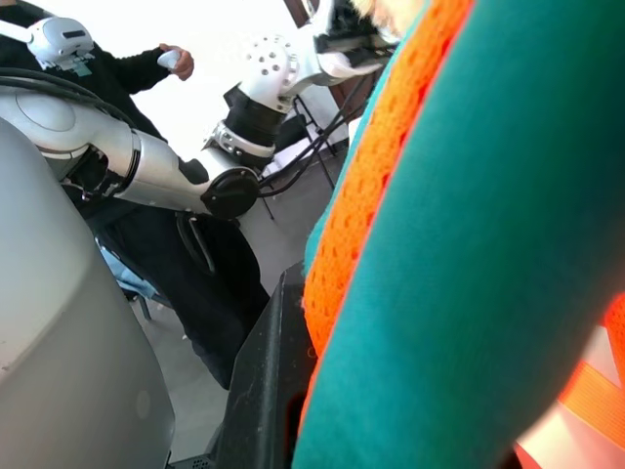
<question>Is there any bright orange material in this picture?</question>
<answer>Yes, there is.</answer>
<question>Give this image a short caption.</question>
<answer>Teal and orange item near a robot arm</answer>
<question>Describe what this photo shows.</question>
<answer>A tilted view shows a large teal, padded-looking item with orange mesh close to the camera, with a white and black robot arm and someone in dark clothes behind it.</answer>
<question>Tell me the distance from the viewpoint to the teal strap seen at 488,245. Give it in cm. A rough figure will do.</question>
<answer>5 cm.</answer>
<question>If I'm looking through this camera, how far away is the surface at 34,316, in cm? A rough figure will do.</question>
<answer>19 cm.</answer>
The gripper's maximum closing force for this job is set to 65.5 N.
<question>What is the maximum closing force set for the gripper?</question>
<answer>The maximum closing force is set to 65.5 N.</answer>
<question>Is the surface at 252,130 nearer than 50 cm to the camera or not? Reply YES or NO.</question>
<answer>YES.</answer>
